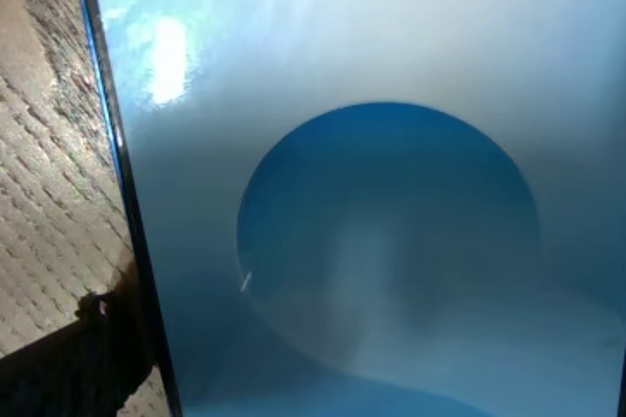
Depth of the phone seen at column 385, row 37 from the viewer, in cm? Digits only.
7.0
Find how much the phone seen at column 385, row 37 is above or below the end effector axis, per the wrist camera. I need it in cm.
5.4 up
